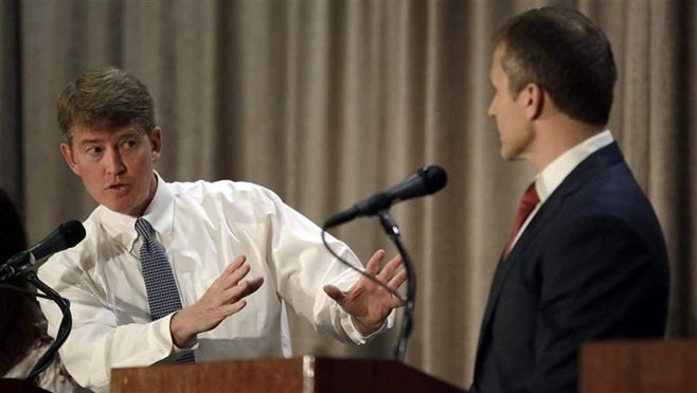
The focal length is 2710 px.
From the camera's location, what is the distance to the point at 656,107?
814 cm

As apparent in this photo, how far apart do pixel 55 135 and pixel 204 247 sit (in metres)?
2.42

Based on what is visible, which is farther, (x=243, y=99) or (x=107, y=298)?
(x=243, y=99)

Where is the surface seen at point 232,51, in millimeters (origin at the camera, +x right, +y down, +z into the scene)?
(-428, -535, 10000)

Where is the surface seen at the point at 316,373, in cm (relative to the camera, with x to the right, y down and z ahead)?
(-6, 33, 509)

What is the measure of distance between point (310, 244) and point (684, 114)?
3.99ft

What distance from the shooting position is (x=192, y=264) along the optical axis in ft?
26.5

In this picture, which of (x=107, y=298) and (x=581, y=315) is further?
(x=107, y=298)

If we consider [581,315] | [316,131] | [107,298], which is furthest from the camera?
[316,131]

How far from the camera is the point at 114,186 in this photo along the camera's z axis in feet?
26.0

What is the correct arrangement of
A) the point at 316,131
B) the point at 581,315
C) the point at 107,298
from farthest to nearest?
the point at 316,131, the point at 107,298, the point at 581,315

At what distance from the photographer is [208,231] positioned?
26.9ft

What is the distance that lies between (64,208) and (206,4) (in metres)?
1.00

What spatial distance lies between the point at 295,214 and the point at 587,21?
7.91 feet

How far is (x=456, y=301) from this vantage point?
9.04 m

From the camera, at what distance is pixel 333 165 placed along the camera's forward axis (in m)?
9.49

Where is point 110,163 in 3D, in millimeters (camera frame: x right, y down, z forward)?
(-691, -95, 7887)

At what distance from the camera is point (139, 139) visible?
7.99 meters

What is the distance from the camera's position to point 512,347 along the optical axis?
223 inches

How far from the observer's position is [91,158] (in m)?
7.96

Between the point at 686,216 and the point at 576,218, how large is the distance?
2.74 m

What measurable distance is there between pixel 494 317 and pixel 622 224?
508mm

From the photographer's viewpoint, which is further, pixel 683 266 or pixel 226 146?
pixel 226 146
